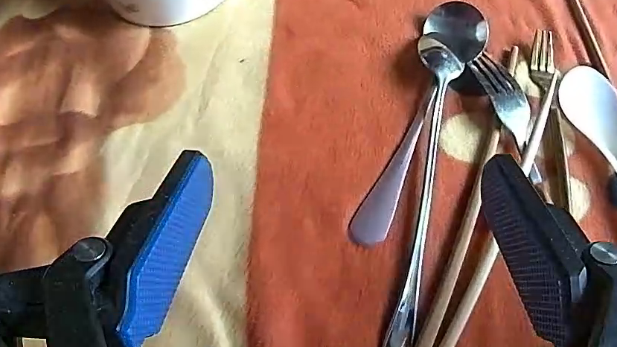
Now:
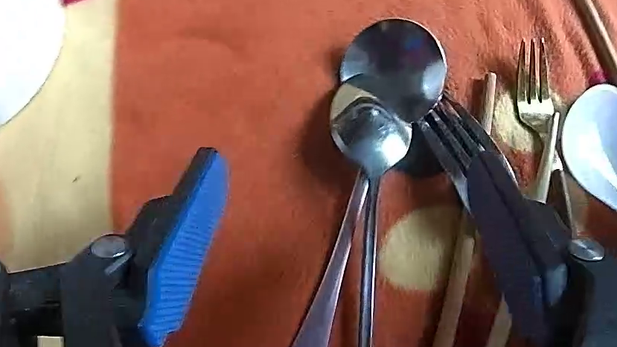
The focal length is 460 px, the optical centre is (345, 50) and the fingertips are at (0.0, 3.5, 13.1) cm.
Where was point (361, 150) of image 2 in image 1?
[436, 68]
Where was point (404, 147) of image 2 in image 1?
[459, 74]
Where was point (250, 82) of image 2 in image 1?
[365, 24]
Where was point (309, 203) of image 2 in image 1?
[398, 95]
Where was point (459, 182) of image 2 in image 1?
[493, 98]
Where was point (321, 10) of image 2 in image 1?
out of view
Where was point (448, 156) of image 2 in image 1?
[486, 81]
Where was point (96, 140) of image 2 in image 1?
[258, 40]
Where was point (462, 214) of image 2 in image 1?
[493, 120]
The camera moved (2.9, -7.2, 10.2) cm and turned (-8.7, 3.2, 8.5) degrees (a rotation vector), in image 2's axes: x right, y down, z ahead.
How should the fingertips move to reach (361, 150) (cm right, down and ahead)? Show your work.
Match in image 1: (436, 68)
Lens distortion: small
Corrected for the turn = (436, 68) rotated by (8.7, -3.2, -8.5) degrees = (407, -13)
Shift in y = -13 - 150 = -163 px
Pixels from centre = -13 - 50 = -63 px
Depth = (focal length * move down - pixels from centre * move ahead) / shift = (460 * (-7.2) - (-63) * 10.2) / (-163) = (-3312 - (-642.6)) / (-163) = -2669.4 / (-163) = 16.4 cm
Right of the camera = (x - centre x) * depth / focal length = (361 - 345) * 16.4 / 460 = 0.6 cm
Down from the camera = (y - centre y) * depth / focal length = (150 - 50) * 16.4 / 460 = 3.6 cm
From the fingertips = (right, down, depth) - fingertips = (0.6, 3.6, 16.4) - (0.0, 3.5, 13.1) = (0.6, 0.1, 3.3) cm
Between the fingers? no
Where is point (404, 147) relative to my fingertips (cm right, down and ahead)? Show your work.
Match in image 1: (459, 74)
Lens distortion: small
Corrected for the turn = (459, 74) rotated by (8.7, -3.2, -8.5) degrees = (430, -11)
Shift in y = -11 - 147 = -158 px
Pixels from centre = -11 - 50 = -61 px
Depth = (focal length * move down - pixels from centre * move ahead) / shift = (460 * (-7.2) - (-61) * 10.2) / (-158) = (-3312 - (-622.2)) / (-158) = -2689.8 / (-158) = 17.0 cm
Right of the camera = (x - centre x) * depth / focal length = (404 - 345) * 17.0 / 460 = 2.2 cm
Down from the camera = (y - centre y) * depth / focal length = (147 - 50) * 17.0 / 460 = 3.6 cm
From the fingertips = (right, down, depth) - fingertips = (2.2, 3.6, 17.0) - (0.0, 3.5, 13.1) = (2.2, 0.1, 3.9) cm
Between the fingers? no
